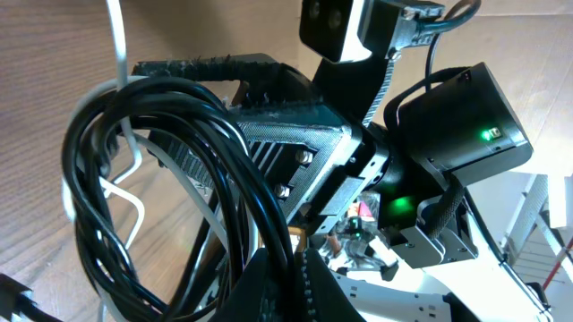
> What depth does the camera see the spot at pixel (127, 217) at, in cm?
The distance from the camera to the spot at pixel (127, 217) is 30.2 centimeters.
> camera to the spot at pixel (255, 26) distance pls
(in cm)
The distance from the camera to the spot at pixel (255, 26) is 54.1 centimeters.
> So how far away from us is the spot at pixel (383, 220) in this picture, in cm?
The camera is separated from the spot at pixel (383, 220) by 23.0 centimeters.
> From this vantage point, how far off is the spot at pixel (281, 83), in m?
From the lens, the spot at pixel (281, 83) is about 0.167 meters away.
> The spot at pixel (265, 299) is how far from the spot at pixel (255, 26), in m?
distance from the spot at pixel (255, 26) to the spot at pixel (265, 299) is roughly 0.554 meters
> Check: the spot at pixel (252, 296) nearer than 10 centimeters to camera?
yes
